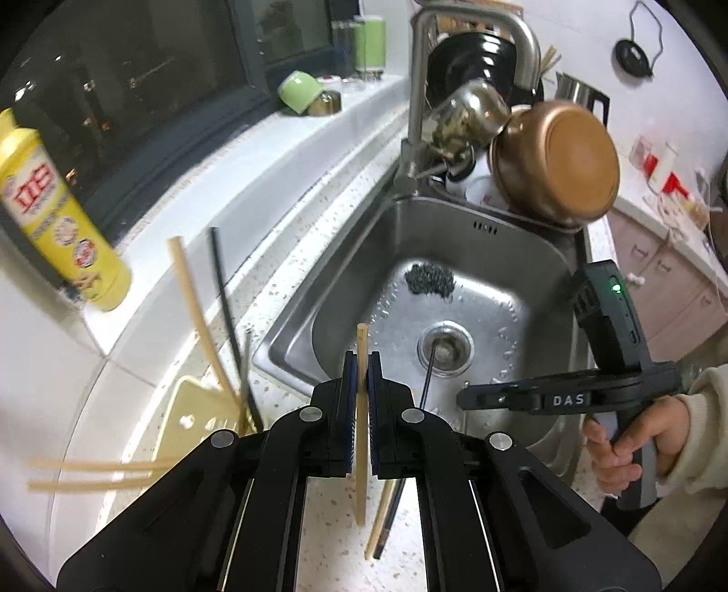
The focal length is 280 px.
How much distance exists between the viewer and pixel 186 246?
25.3 centimetres

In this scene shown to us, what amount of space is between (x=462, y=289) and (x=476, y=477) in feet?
1.807

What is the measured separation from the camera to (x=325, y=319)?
0.390m

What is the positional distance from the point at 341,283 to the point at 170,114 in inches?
13.94

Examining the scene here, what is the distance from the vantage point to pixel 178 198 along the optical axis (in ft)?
0.994

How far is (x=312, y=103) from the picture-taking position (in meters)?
0.388

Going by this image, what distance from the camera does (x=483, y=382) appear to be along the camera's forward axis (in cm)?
46.9

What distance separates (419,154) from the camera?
0.433 m

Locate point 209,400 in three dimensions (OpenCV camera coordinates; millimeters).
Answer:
(-109, 76, 174)

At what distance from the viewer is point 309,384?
29.3cm

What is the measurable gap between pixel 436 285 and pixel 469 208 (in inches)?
6.92

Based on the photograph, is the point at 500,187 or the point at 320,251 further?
the point at 500,187

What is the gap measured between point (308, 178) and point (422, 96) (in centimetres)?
22.2

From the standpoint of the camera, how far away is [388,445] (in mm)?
71

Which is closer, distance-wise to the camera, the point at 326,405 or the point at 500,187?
the point at 326,405

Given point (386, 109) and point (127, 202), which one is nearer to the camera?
point (127, 202)

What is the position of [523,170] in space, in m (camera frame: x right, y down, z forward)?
(0.250, -0.191, 0.342)

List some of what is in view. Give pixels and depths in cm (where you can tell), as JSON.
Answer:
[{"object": "cream utensil holder", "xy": [200, 409], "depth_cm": 17.3}, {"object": "round drain", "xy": [445, 349], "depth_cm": 53.7}, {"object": "steel sink", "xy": [510, 255], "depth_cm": 47.8}, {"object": "wooden chopstick", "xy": [361, 465]}, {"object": "speckled tabletop", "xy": [318, 237], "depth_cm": 41.8}, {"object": "tap", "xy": [423, 68], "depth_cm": 30.1}]
